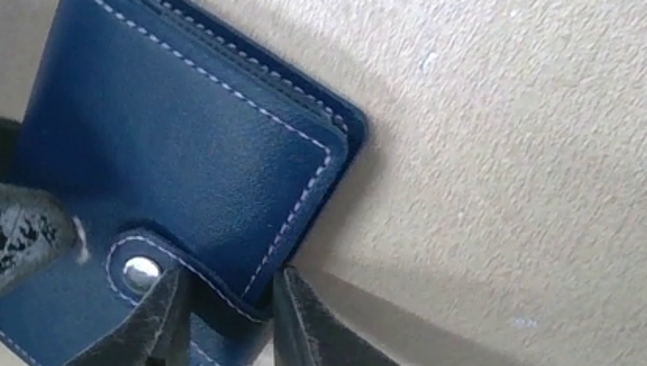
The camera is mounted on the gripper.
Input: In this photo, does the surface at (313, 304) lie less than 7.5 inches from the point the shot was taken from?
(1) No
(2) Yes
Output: (2)
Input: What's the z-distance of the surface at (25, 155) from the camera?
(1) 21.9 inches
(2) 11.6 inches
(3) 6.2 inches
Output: (3)
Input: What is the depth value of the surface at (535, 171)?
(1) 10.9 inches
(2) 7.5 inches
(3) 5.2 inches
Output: (3)
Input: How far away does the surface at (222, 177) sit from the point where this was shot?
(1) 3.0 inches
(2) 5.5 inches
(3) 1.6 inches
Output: (2)
